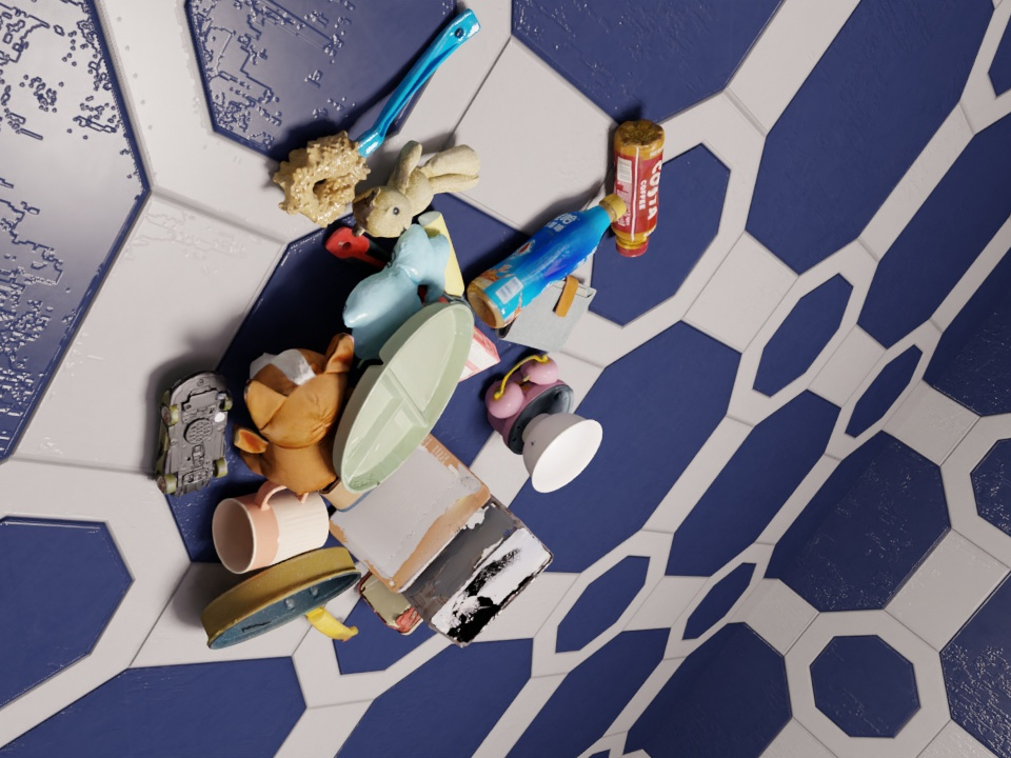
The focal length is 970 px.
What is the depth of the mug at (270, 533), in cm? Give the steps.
Edge pixels: (213, 543), (325, 503)
Actual size: about 13.3 cm
Size in the image = sqrt((325 - 213)^2 + (543 - 503)^2) = 119 px
Distance = focal length * actual size / size in the image = 970 * 13.3 / 119 = 108.4 cm
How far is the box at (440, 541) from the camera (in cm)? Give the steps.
Edge pixels: (338, 507), (472, 640)
Actual size: about 23.9 cm
Size in the image = sqrt((472 - 338)^2 + (640 - 507)^2) = 189 px
Distance = focal length * actual size / size in the image = 970 * 23.9 / 189 = 122.7 cm
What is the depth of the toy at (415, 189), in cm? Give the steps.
Edge pixels: (354, 229), (474, 150)
Actual size: about 14.0 cm
Size in the image = sqrt((474 - 354)^2 + (229 - 150)^2) = 144 px
Distance = focal length * actual size / size in the image = 970 * 14.0 / 144 = 94.3 cm
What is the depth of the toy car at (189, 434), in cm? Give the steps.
Edge pixels: (199, 372), (190, 492)
Actual size: about 11.9 cm
Size in the image = sqrt((199 - 190)^2 + (492 - 372)^2) = 120 px
Distance = focal length * actual size / size in the image = 970 * 11.9 / 120 = 96.2 cm
